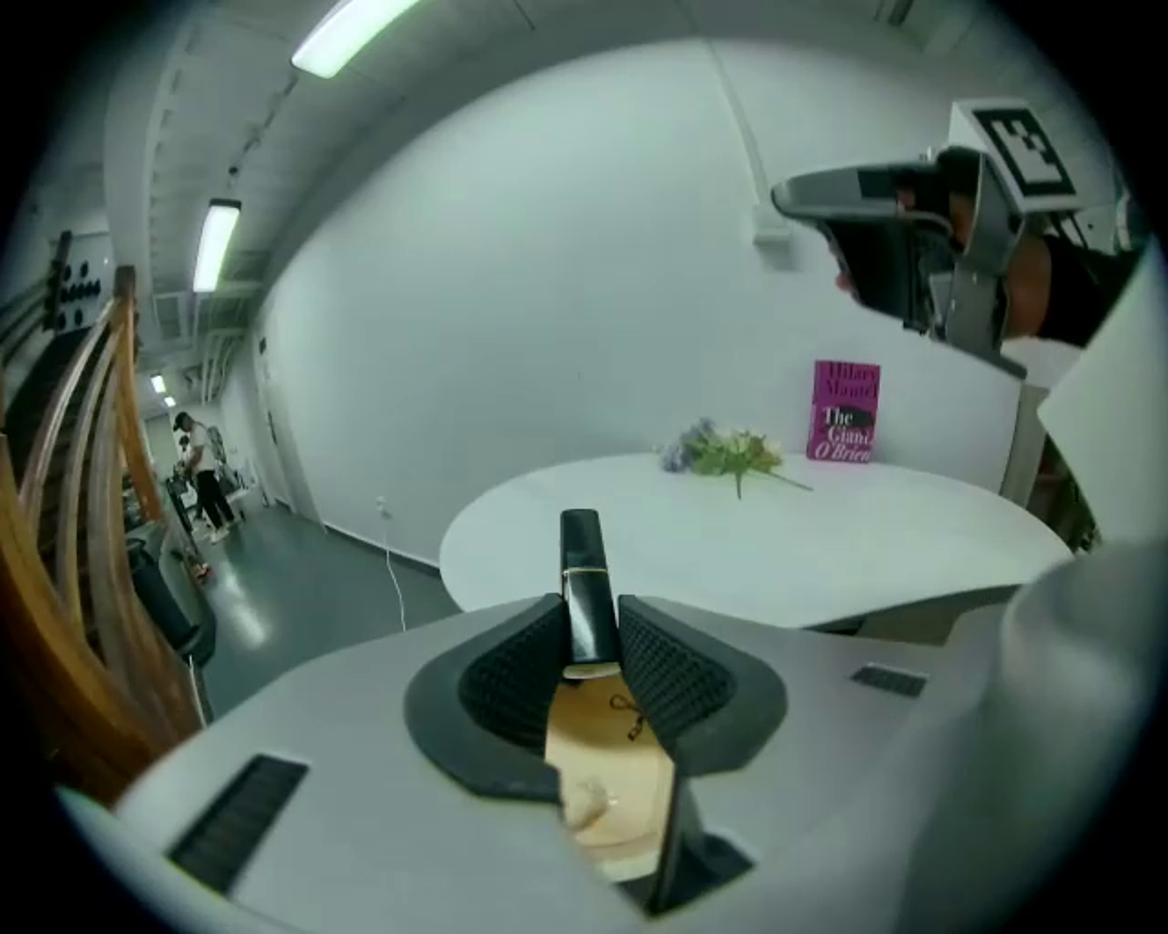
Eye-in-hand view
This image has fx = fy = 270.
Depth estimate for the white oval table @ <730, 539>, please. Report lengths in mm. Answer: 324 mm.
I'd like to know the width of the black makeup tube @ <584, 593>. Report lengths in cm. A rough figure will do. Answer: 2 cm.
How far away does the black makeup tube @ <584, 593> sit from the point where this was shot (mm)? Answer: 111 mm.
